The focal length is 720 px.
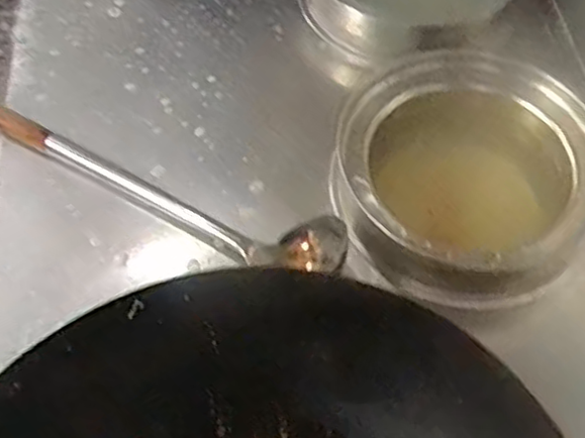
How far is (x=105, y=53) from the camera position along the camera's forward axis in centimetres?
96.0

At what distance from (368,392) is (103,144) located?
0.501 m

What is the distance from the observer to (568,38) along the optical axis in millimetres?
1011

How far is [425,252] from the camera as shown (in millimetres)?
751

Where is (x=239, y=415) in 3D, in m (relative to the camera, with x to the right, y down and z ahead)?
(-0.044, 0.164, 0.601)

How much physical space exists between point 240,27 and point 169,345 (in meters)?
0.688

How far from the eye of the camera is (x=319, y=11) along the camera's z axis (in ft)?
3.652

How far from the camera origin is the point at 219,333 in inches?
23.27

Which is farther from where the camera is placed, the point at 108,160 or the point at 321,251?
the point at 108,160

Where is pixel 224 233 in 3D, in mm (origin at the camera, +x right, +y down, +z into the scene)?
(-78, 17, 825)

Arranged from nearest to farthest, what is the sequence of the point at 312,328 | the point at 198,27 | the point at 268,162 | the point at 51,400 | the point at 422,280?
1. the point at 51,400
2. the point at 312,328
3. the point at 422,280
4. the point at 268,162
5. the point at 198,27

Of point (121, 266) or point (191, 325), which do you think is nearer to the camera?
point (191, 325)

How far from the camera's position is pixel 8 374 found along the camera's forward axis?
20.36 inches

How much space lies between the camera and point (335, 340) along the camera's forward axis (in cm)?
59.5

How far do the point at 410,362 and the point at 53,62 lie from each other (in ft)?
2.153

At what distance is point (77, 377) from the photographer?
1.802 ft

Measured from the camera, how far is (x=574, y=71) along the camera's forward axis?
109.8cm

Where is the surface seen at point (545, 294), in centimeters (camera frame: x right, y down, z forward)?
(28.4, 8.5, 80.5)

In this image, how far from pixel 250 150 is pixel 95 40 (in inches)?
11.78

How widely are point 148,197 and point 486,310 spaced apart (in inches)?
16.81

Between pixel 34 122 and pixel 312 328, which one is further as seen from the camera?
pixel 34 122

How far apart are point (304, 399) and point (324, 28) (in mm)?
677

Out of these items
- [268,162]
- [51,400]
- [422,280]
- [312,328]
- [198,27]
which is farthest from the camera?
[198,27]
